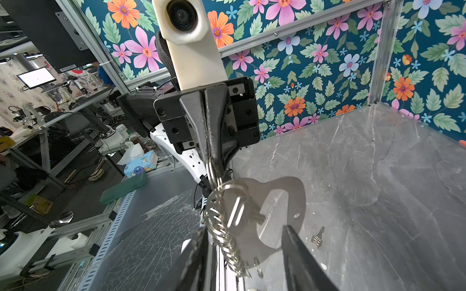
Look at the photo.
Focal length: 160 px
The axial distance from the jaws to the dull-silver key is 20.2 centimeters.
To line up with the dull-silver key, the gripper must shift right.
